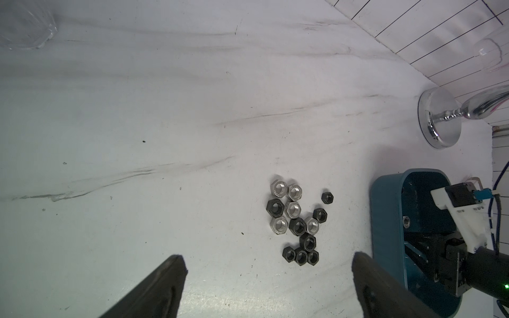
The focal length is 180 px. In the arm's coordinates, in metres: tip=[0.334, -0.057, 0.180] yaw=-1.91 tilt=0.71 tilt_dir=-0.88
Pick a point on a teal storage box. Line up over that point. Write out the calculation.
Teal storage box: at (385, 220)
Going straight down, the gripper lands at: (214, 213)
Offset right in the image ≈ 0.289 m
Offset up in the image ≈ -0.024 m
Image right, in the arm's axes = (cos(yaw), sin(yaw)) = (cos(-1.91), sin(-1.91)) = (-0.333, -0.943)
Image up, in the arm's axes = (-sin(yaw), cos(yaw)) = (0.943, -0.333)
Move = offset right × image right + offset up × image up = 0.289 × (-0.333, -0.943) + (-0.024) × (0.943, -0.333) = (-0.119, -0.265) m
Goal = tip + move = (0.334, -0.057) + (-0.119, -0.265) = (0.215, -0.322) m
Distance to move = √((-0.119)² + (-0.265)²) = 0.290 m
Already lined up (within 0.02 m)? 0.290 ≥ 0.02, so no
